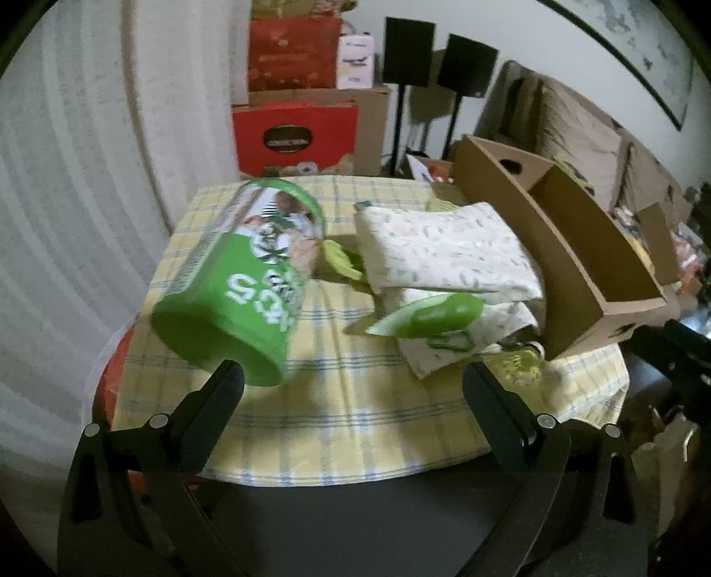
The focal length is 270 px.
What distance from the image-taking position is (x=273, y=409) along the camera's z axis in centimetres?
18.7

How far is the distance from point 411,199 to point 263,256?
0.284m

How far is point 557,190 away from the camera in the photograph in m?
0.407

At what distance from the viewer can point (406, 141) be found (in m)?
1.053

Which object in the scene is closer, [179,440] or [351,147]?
[179,440]

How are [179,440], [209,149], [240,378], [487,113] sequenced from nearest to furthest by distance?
[179,440] → [240,378] → [209,149] → [487,113]

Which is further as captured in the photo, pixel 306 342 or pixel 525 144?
pixel 525 144

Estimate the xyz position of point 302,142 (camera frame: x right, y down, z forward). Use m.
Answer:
(-0.119, -0.340, 0.576)

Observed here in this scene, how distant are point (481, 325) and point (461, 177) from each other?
0.971 feet

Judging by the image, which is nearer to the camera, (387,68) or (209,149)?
(209,149)

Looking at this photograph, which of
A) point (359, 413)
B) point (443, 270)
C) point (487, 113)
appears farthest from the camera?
point (487, 113)

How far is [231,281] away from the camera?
5.72 inches

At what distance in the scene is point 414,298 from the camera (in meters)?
0.226

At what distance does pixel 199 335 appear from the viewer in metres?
0.143

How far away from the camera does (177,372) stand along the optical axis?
197 millimetres

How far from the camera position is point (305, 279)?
0.202 m

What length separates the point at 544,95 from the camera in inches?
24.85

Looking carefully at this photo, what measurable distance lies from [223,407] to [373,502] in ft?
0.456

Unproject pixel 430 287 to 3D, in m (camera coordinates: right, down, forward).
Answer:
(0.064, 0.001, 0.220)

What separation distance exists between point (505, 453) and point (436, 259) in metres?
0.177

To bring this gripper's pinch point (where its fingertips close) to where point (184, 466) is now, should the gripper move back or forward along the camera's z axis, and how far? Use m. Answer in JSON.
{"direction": "back", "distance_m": 0.078}

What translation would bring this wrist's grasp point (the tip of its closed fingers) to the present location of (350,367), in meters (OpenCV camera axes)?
(-0.002, 0.031, 0.085)

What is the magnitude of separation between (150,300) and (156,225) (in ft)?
0.592

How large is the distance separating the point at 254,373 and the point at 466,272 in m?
0.182

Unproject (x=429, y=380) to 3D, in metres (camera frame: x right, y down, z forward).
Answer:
(0.063, 0.078, 0.212)

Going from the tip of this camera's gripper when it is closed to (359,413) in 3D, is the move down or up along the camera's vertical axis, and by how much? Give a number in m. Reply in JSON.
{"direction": "down", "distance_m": 0.061}

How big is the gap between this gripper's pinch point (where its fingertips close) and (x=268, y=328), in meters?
0.054
